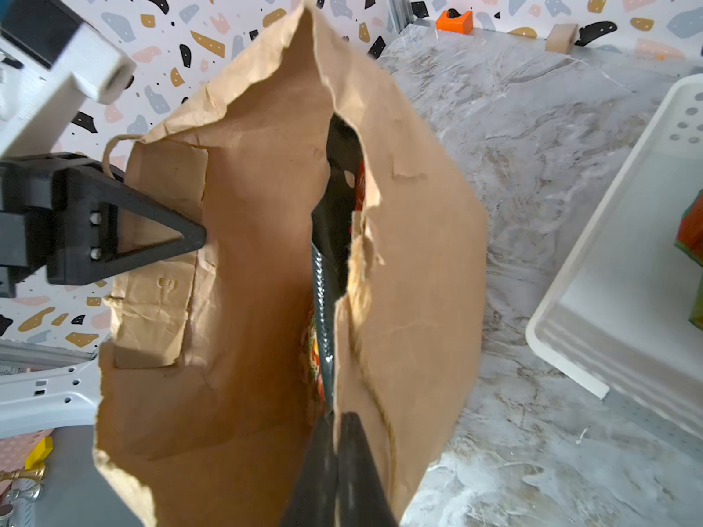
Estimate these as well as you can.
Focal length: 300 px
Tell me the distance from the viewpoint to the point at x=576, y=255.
27.5 centimetres

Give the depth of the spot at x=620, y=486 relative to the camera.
26.9 centimetres

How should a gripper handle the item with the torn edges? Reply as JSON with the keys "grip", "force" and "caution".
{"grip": "pinch a doubled or intact part of the paper near the rim", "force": "light", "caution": "avoid pulling on the ragged edges, as the paper may rip further"}

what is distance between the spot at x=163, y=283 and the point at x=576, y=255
33.9 centimetres

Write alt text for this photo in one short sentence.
A robot arm's black gripper is at the side of an open brown paper bag on a grey marbled surface.

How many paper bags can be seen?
There is one paper bag in view.

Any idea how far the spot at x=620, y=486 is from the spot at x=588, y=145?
34.9 centimetres

